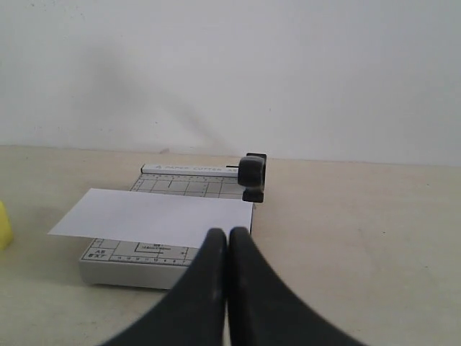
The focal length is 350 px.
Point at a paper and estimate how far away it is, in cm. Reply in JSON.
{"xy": [171, 220], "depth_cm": 45.2}
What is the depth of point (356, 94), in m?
0.622
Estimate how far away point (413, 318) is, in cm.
36.2
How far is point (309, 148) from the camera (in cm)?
67.9
